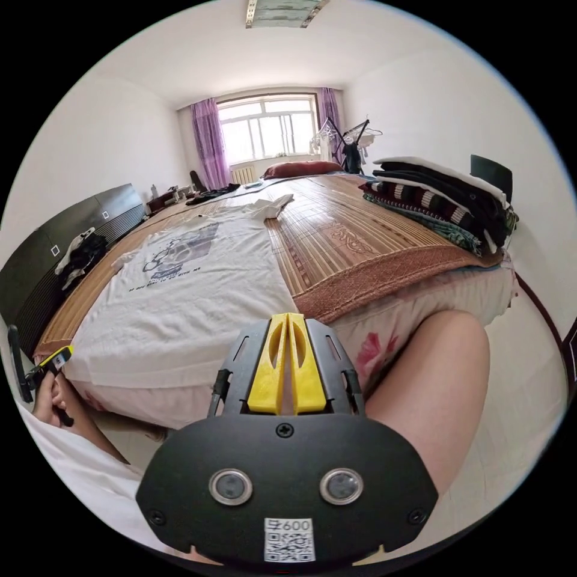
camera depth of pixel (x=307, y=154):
371.7 cm
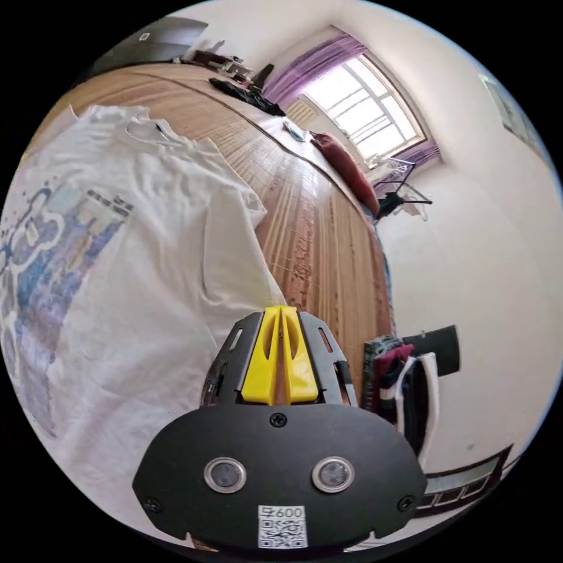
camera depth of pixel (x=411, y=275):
240.9 cm
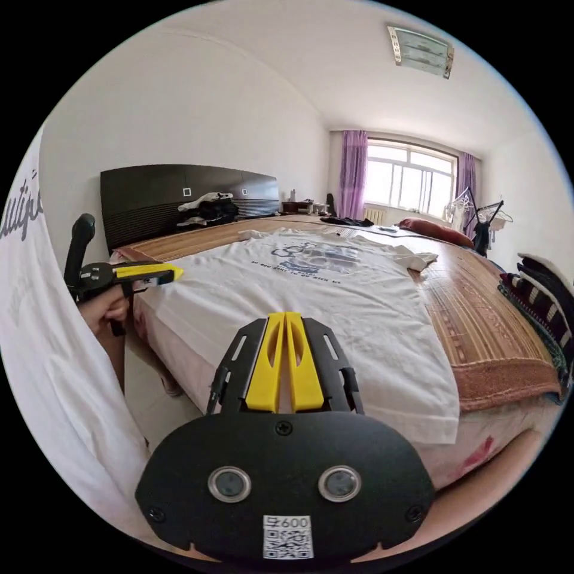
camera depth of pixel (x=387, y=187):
359.0 cm
